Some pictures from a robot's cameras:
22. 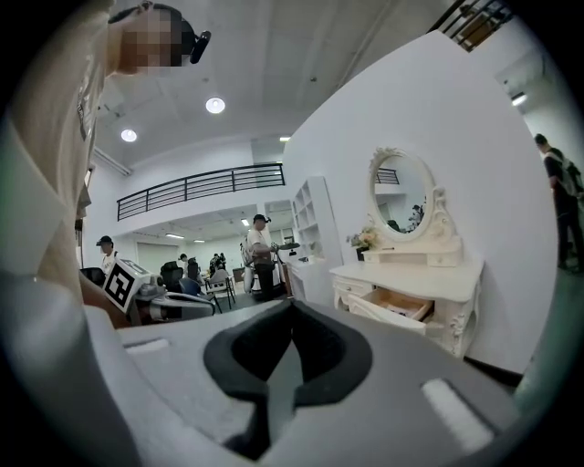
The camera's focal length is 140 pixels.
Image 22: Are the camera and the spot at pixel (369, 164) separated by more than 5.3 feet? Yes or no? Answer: No.
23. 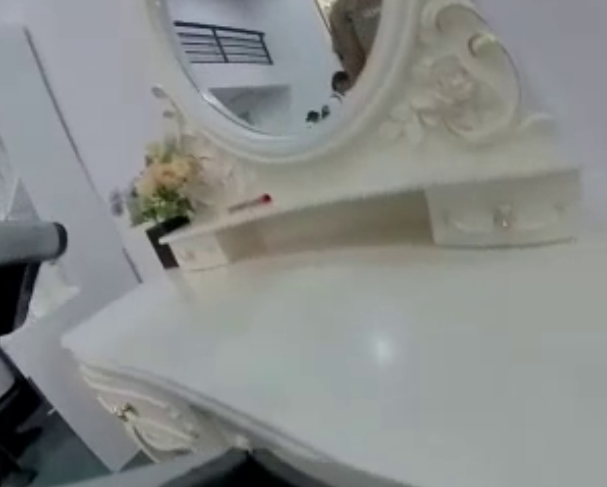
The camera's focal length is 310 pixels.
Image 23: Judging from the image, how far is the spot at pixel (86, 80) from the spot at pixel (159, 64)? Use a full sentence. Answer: distance from the spot at pixel (86, 80) to the spot at pixel (159, 64) is roughly 1.6 feet
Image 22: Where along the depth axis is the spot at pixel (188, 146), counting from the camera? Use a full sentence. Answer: The spot at pixel (188, 146) is at a depth of 11.9 feet.
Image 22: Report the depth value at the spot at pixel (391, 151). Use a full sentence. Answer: The z-distance from the camera to the spot at pixel (391, 151) is 2.6 feet.
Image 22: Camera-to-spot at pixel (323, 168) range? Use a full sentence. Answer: The camera's distance to the spot at pixel (323, 168) comes out to 6.1 feet.
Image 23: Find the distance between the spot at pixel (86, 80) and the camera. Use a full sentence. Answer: The range from the camera to the spot at pixel (86, 80) is 2.7 feet.
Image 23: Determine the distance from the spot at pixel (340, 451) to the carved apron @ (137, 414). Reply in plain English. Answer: Straight-line distance, the spot at pixel (340, 451) to the carved apron @ (137, 414): 1.3 feet.
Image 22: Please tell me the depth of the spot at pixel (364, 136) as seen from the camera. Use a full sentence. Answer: The camera's distance to the spot at pixel (364, 136) comes out to 3.3 feet.
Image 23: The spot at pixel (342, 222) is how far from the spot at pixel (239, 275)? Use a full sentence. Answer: Between the spot at pixel (239, 275) and the spot at pixel (342, 222), the distance is 0.7 feet.
